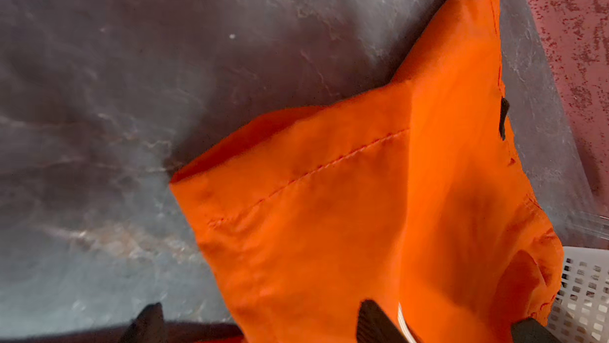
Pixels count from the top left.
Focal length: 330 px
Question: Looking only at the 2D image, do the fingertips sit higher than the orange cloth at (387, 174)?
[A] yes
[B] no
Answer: B

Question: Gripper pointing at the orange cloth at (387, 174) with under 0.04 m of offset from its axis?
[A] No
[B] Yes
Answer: A

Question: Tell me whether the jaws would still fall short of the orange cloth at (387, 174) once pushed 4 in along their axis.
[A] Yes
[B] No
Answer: B

